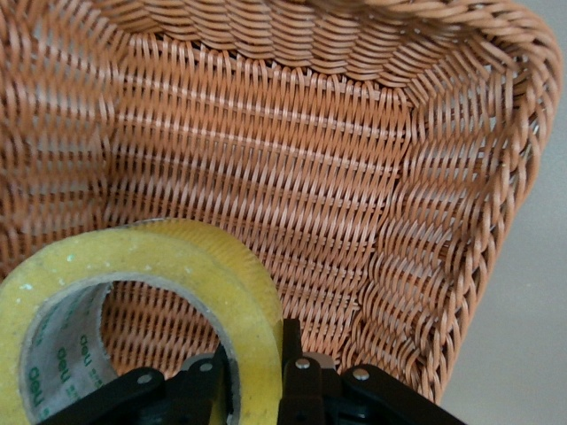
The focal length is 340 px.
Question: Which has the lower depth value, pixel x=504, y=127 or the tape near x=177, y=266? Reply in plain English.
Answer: Of pixel x=504, y=127 and the tape near x=177, y=266, the one in front from the camera's view is the tape near x=177, y=266.

